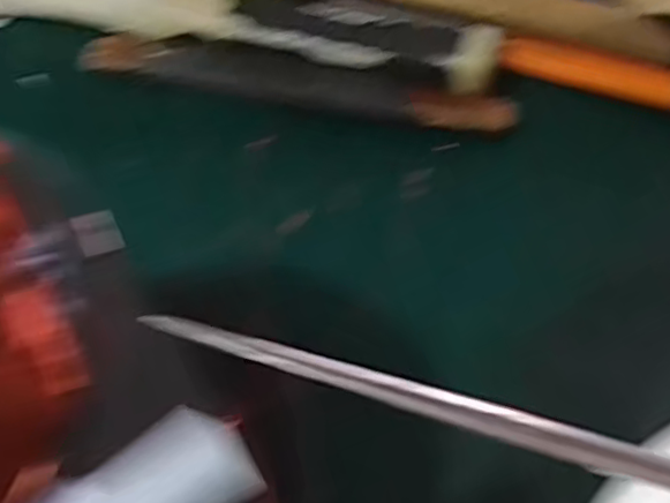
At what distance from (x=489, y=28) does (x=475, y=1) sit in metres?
0.020

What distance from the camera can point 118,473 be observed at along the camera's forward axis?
16.2 centimetres

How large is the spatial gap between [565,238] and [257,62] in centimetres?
18.0

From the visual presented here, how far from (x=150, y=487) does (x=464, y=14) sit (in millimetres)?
307

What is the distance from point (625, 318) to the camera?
0.333m

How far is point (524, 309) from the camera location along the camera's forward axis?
33.6 cm

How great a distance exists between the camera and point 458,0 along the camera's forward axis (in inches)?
15.38

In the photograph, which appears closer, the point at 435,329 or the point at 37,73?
the point at 435,329

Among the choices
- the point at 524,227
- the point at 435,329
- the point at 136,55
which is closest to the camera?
the point at 435,329

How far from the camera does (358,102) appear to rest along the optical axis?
0.373m

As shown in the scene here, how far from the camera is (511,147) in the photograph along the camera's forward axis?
369mm

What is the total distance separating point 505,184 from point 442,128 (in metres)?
0.042

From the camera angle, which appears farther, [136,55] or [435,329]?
[136,55]

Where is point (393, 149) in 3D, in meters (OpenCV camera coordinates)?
(0.029, -0.050, 0.362)

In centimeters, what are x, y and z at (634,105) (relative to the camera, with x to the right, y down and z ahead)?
(15.3, -7.4, 37.4)

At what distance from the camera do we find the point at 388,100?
0.372 metres

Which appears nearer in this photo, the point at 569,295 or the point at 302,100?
the point at 569,295

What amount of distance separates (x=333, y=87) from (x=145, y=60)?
0.108 metres

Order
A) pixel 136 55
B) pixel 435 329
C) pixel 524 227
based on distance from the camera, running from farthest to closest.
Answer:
pixel 136 55 → pixel 524 227 → pixel 435 329

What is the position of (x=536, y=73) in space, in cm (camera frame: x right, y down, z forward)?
(10.5, -9.3, 38.4)

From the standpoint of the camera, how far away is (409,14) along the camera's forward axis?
0.388 m

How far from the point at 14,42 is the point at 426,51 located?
0.811 feet

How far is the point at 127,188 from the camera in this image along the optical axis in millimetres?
342
